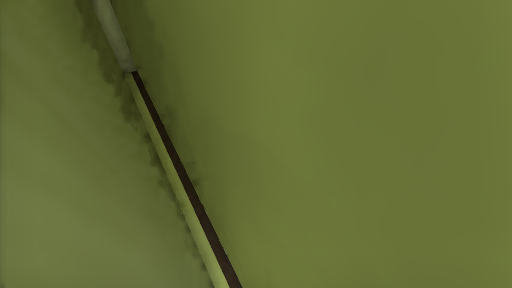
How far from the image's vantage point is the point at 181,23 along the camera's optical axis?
258 millimetres

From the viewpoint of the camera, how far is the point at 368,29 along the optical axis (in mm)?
75

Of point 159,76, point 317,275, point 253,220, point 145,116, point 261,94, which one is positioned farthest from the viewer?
point 145,116

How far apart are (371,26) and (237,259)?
82.1cm

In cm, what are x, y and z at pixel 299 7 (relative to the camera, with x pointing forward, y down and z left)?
(9.7, -7.0, -2.2)

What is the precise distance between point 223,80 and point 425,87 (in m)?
0.181

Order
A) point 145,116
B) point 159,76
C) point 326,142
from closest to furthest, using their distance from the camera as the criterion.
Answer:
1. point 326,142
2. point 159,76
3. point 145,116

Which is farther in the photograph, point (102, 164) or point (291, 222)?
point (291, 222)

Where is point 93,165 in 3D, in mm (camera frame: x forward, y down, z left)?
(105, 12, 90)

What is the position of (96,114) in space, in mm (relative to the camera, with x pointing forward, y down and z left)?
(160, -25, 134)

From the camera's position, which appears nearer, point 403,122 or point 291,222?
point 403,122

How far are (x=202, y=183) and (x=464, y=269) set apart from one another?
0.753 meters

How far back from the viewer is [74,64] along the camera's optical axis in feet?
0.526

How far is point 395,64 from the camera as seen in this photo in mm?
72

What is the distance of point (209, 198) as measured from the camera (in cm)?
75.0

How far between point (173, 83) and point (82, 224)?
466mm

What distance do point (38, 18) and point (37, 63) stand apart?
0.200 ft

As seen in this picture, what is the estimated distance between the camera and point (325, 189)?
13.4 cm

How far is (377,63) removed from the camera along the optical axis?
77 mm

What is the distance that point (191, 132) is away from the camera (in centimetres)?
52.4

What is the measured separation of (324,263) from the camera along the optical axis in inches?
6.86

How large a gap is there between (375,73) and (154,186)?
360 millimetres
